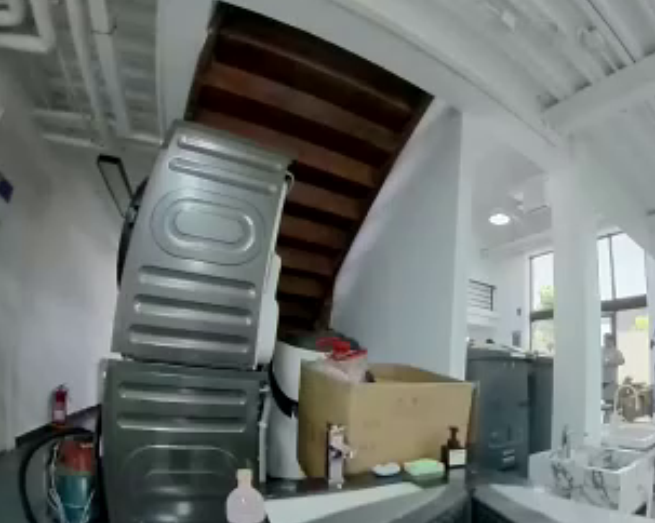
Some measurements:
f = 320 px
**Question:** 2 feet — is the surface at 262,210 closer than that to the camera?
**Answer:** no

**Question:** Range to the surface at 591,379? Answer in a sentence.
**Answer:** It's 4.3 feet away.

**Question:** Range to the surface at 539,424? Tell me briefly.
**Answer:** Maybe 5.0 feet.

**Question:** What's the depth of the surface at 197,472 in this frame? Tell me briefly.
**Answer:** Close to 3.3 feet.

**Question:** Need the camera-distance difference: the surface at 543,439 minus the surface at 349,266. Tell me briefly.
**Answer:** Just about -4.4 feet.

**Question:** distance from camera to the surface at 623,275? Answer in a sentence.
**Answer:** Its depth is about 15.5 feet.

